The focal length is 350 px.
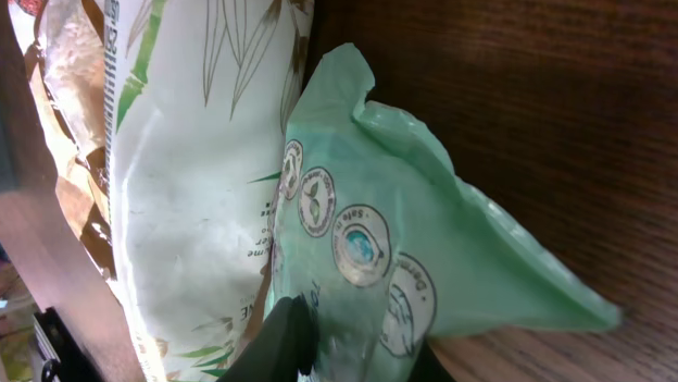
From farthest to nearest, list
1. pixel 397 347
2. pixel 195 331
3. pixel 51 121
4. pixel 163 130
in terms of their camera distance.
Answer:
pixel 51 121 → pixel 195 331 → pixel 163 130 → pixel 397 347

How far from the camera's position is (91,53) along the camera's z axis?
13.2 cm

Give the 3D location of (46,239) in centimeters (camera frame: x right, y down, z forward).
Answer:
(-34.5, 5.8, 40.8)

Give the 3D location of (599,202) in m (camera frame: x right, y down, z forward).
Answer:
(0.054, 0.002, 0.074)

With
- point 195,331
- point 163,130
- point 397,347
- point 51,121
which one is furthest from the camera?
point 51,121

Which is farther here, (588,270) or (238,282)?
(238,282)

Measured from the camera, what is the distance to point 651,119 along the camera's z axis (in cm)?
6.6

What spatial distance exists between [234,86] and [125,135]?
1.16 inches

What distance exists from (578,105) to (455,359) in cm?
7.5

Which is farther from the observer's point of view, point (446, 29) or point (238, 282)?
point (238, 282)

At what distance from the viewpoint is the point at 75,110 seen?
5.78 inches

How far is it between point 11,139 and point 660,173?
0.556m

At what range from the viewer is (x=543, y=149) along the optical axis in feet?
0.255

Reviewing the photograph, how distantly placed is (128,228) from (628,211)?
0.123 metres

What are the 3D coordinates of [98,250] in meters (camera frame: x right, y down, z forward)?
(-0.159, 0.040, 0.230)

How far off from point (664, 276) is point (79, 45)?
18.6 centimetres

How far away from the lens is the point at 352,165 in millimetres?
83

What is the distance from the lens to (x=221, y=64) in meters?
0.083

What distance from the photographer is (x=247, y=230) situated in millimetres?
125

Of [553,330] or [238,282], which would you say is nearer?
[553,330]

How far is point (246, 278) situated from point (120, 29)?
0.309 feet

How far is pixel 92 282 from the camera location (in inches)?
12.71

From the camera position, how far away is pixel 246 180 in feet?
0.362
